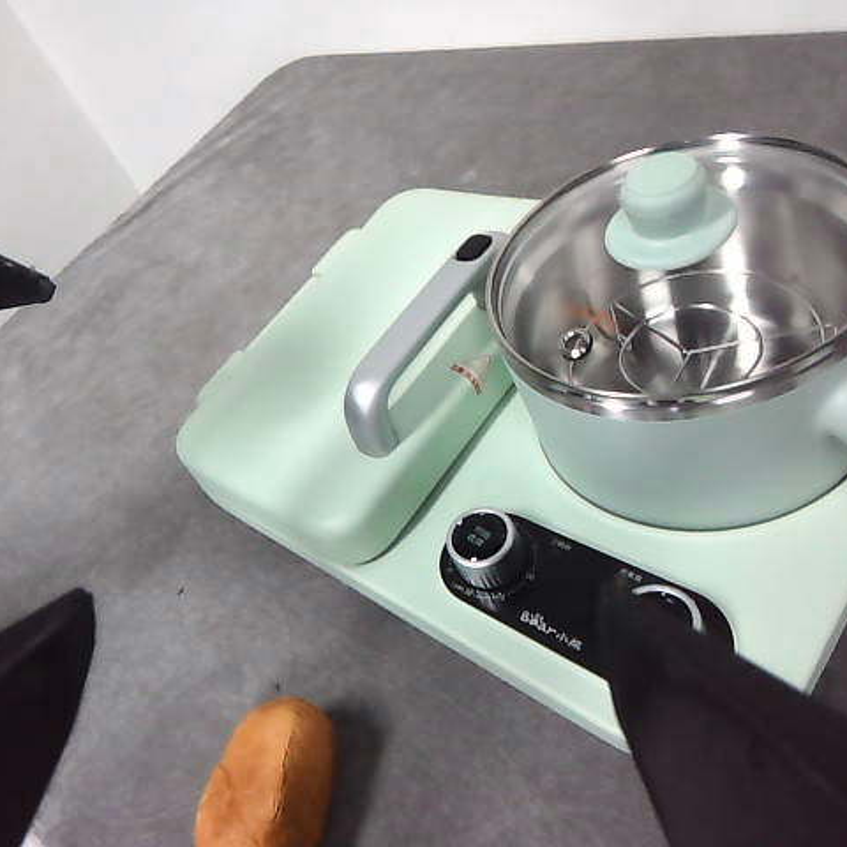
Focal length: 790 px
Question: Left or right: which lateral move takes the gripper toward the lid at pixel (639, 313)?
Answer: right

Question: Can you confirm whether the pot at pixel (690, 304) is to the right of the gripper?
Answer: yep

